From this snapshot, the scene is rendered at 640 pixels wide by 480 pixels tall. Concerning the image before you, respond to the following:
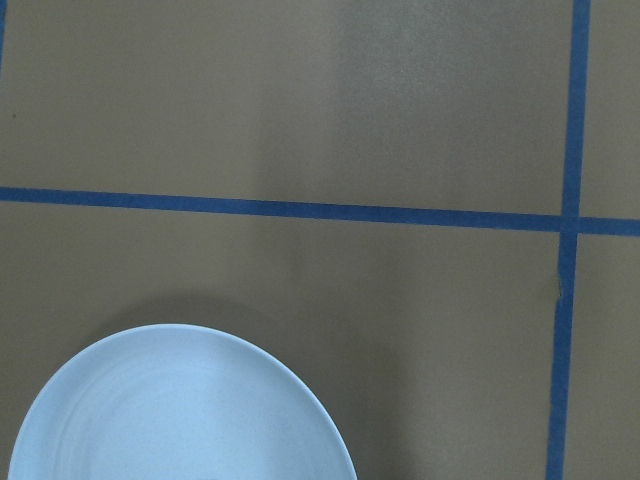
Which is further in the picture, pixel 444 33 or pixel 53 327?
pixel 53 327

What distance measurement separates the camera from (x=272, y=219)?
0.303 meters

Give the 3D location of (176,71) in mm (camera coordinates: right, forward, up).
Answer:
(-98, 314, 114)

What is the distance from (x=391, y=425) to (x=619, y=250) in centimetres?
17.4

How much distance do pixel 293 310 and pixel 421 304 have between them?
0.082 meters

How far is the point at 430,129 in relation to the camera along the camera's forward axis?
0.291m

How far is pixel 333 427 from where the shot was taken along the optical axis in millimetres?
266

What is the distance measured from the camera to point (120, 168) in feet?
1.045

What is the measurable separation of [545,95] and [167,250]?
0.261 metres

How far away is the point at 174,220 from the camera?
0.313 meters

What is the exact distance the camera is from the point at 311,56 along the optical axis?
0.990 ft

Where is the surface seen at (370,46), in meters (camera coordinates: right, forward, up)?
(0.032, 0.297, 0.123)

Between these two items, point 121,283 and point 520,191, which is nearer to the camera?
point 520,191

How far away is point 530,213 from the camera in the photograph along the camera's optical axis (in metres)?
0.281

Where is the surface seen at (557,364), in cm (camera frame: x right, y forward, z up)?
(14.2, 27.8, -7.6)

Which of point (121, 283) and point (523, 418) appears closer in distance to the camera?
point (523, 418)

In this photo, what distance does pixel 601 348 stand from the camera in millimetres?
274

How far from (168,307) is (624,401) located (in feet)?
0.951

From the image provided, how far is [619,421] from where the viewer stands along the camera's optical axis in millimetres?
272

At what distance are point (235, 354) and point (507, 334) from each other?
0.168 meters

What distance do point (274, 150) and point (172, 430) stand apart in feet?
0.643
